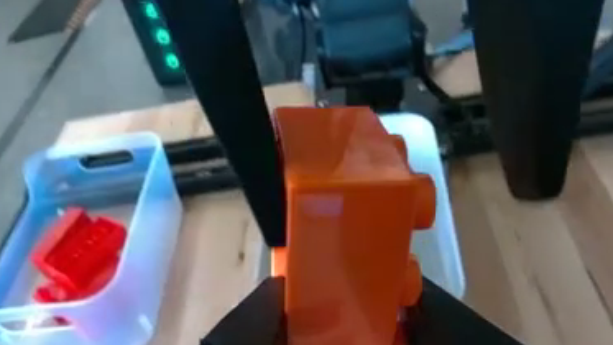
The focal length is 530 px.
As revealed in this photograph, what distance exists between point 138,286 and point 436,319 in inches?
14.10

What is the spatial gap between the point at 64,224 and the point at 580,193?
454 millimetres

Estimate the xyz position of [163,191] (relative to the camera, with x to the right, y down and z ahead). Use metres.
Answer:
(-0.130, 0.018, 0.480)

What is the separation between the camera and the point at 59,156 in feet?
1.671

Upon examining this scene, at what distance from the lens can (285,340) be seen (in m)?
0.089

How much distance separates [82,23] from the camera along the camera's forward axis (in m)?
3.398

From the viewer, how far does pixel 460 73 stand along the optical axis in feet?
1.923

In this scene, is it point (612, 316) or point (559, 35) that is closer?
point (559, 35)

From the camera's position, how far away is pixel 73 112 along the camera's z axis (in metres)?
2.552

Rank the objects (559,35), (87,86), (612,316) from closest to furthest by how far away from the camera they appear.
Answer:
(559,35)
(612,316)
(87,86)

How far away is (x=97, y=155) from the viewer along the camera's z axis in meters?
0.513

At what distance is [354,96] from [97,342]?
0.945 ft

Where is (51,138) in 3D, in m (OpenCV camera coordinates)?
(-1.157, -0.151, 2.399)

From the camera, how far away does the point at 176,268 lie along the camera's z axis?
46.5 cm

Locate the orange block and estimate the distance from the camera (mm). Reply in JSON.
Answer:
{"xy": [342, 224], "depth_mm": 84}

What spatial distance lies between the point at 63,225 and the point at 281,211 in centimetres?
45.8

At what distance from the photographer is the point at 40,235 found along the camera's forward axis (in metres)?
0.498

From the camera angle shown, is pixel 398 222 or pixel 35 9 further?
pixel 35 9
